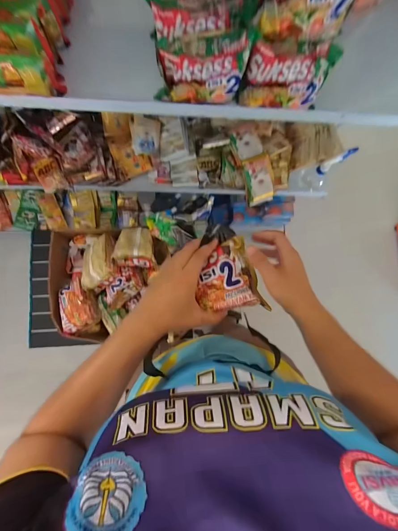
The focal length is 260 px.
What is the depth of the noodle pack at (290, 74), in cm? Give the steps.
Edge pixels: (250, 54), (341, 58)
True size ≈ 15.6 cm
Size in the image = √((341 - 250)² + (58 - 54)²) = 91 px
Depth = focal length × true size / size in the image = 260 × 15.6 / 91 = 44.6 cm
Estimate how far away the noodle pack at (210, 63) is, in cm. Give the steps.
Edge pixels: (154, 44), (252, 44)
True size ≈ 16.4 cm
Size in the image = 252 - 154 = 98 px
Depth = focal length × true size / size in the image = 260 × 16.4 / 98 = 43.5 cm
